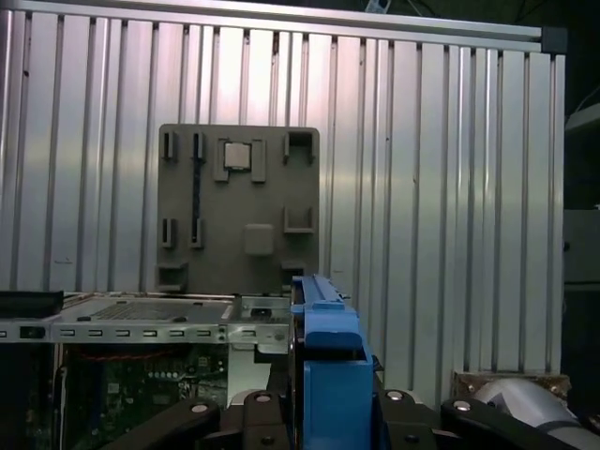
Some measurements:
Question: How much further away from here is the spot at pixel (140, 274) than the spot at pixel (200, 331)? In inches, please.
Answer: The spot at pixel (140, 274) is farther by 6.5 in.

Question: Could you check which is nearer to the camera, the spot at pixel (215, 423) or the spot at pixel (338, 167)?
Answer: That's the spot at pixel (215, 423).

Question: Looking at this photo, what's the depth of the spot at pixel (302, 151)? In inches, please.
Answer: I'd say 19.3 in.

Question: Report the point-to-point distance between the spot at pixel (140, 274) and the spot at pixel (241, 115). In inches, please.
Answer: I get 9.7 in.

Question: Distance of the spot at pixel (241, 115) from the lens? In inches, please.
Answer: About 19.5 in from the camera.

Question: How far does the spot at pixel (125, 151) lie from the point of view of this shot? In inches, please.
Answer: I'd estimate 19.0 in.

